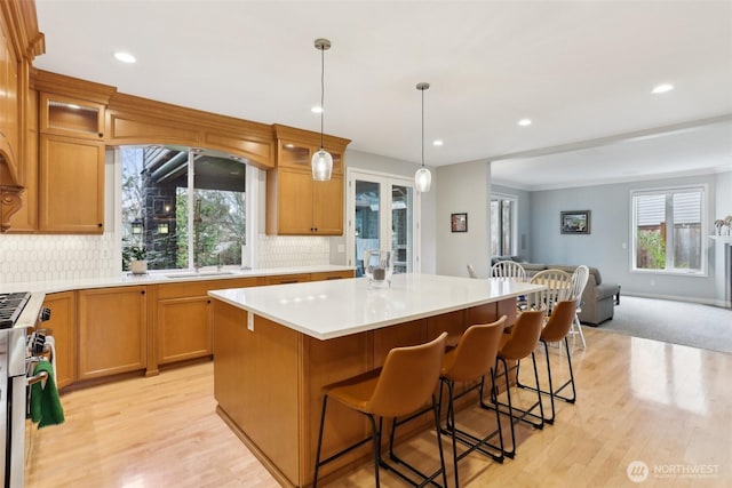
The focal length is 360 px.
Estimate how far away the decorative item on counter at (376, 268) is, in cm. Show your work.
Edge pixels: (378, 250), (378, 287)
Real span ≈ 28.1 cm
Span in pixels = 287 - 250 = 37 px
Depth = focal length × real span / span in pixels = 360 × 28.1 / 37 = 273.4 cm
